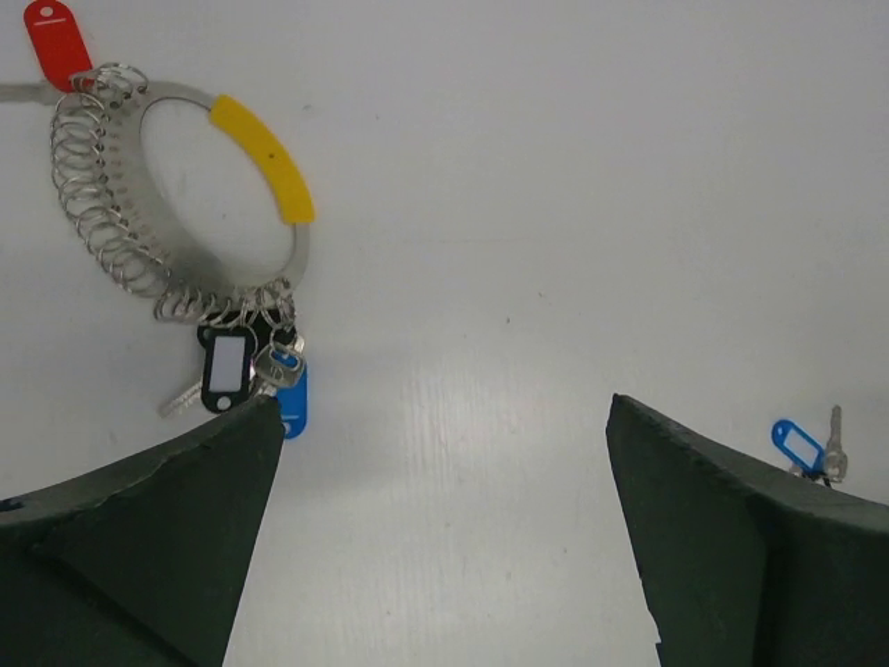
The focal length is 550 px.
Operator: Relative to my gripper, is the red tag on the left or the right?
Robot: For the red tag, it's left.
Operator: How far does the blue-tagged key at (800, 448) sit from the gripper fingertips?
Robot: About 34.9 cm.
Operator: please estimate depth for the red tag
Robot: The camera is 26.9 cm from the red tag.
